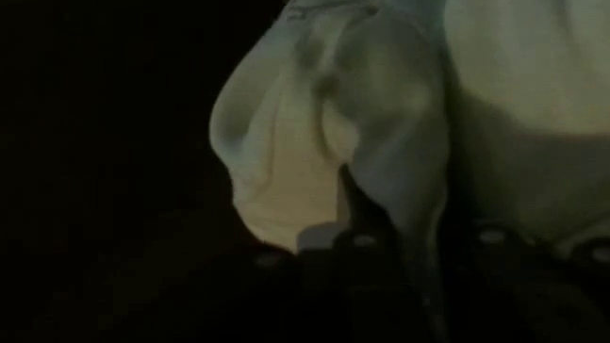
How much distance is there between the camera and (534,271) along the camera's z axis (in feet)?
0.392

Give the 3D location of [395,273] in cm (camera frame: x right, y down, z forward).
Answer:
(1.5, 1.7, 11.8)

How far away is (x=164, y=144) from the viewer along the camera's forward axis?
1674 millimetres

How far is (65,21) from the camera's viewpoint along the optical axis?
59.94 inches

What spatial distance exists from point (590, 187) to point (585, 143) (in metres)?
0.010

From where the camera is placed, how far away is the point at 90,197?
1.670 meters

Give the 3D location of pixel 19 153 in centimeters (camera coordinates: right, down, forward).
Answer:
(-67.5, -4.3, 159.9)

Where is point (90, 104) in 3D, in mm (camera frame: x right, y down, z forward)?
(-505, -159, 1600)

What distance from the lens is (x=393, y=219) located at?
154mm

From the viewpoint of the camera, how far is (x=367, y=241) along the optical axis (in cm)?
12.9

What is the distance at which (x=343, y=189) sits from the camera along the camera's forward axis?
6.17 inches

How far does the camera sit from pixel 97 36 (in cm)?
154.9

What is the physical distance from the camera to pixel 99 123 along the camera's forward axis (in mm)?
1620

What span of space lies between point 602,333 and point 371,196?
60 mm

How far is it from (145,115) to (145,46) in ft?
0.548
